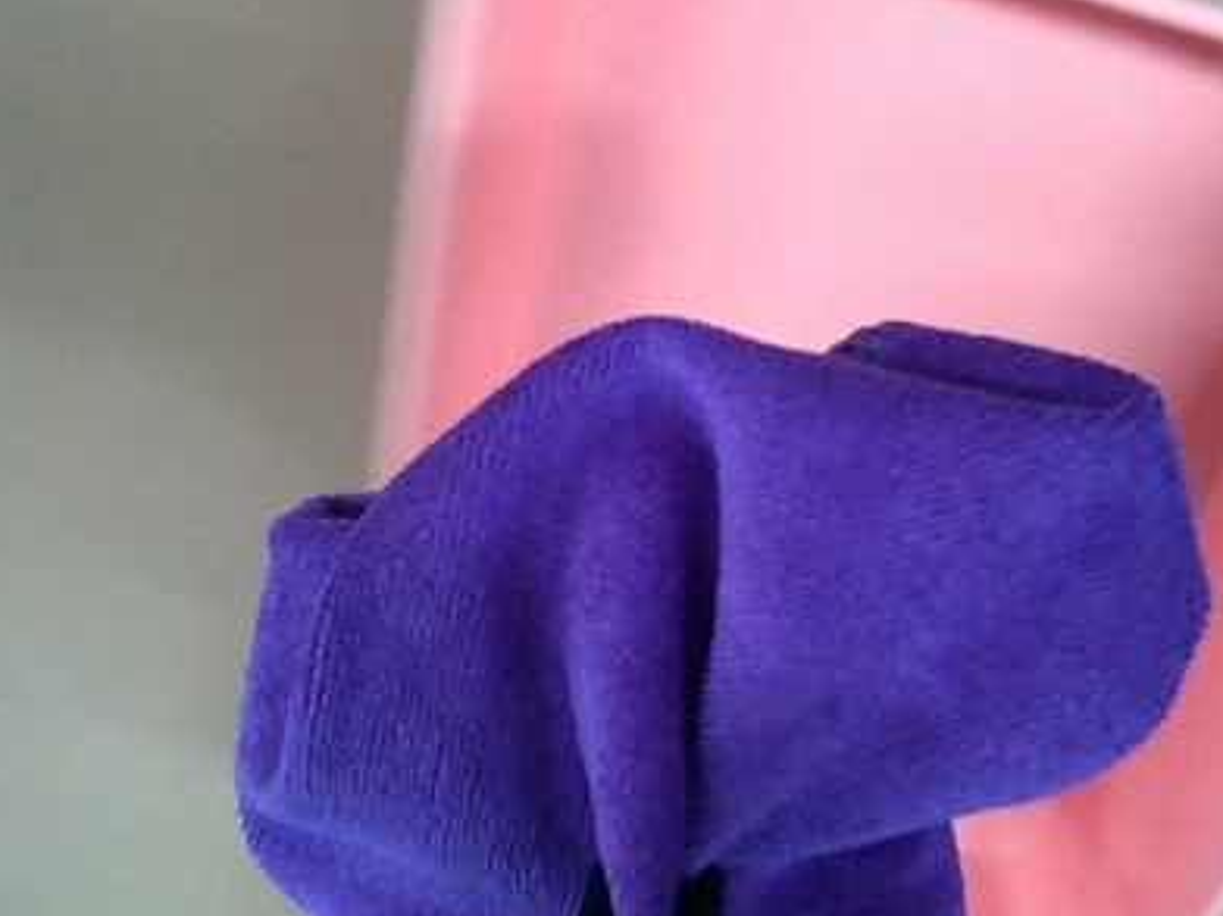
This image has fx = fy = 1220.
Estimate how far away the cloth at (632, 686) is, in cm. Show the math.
Actual size ~ 12.1 cm
Endpoints: (250, 678), (1172, 698)
Size in pixels = sqrt((1172 - 250)**2 + (698 - 678)**2) = 922 px
Distance = focal length * actual size / size in pixels = 1220 * 12.1 / 922 = 16.0 cm
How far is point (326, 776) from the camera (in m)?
0.16
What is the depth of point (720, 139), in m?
0.33
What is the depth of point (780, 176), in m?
0.33
